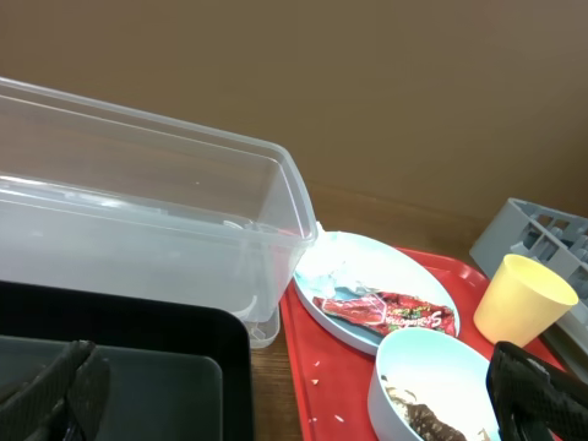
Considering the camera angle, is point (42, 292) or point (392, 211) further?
point (392, 211)

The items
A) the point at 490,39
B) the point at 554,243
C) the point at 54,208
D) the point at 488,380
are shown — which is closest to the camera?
the point at 488,380

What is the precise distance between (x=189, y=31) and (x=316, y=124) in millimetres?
217

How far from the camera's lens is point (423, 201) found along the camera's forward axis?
72.1 cm

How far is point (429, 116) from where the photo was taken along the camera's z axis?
63.4 centimetres

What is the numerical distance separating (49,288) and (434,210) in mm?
634

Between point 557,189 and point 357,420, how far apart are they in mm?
701

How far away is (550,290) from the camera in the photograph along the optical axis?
0.408 metres

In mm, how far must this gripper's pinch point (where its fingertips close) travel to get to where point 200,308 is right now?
194

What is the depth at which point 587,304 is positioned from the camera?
1.407 feet

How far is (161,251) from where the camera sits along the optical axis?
266 mm

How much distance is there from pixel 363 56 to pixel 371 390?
1.497 feet

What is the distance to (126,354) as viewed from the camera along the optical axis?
274 mm

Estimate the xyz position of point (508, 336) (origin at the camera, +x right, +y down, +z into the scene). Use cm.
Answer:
(22.3, 12.0, 40.7)

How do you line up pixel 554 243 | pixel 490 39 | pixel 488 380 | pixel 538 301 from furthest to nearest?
1. pixel 490 39
2. pixel 554 243
3. pixel 538 301
4. pixel 488 380

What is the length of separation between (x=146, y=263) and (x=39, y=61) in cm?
38.7

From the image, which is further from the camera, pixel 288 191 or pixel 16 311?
pixel 288 191

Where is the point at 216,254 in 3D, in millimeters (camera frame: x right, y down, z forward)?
(-53, 23, 275)

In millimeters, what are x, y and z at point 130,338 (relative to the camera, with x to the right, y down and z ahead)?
(-113, 82, 275)

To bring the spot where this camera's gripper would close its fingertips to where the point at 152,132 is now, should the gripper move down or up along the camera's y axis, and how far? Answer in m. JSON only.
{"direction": "up", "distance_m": 0.121}

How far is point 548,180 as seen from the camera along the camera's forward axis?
2.457ft

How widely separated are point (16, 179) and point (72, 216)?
21.2 centimetres

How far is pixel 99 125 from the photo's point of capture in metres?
0.385

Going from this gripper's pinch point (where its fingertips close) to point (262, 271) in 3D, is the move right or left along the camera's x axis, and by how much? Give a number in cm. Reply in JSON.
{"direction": "left", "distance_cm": 2.3}

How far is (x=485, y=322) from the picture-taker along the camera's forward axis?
423 mm

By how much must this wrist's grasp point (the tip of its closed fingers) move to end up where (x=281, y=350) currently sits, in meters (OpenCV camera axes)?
(-0.011, 0.072, 0.228)

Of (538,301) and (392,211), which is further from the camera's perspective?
(392,211)
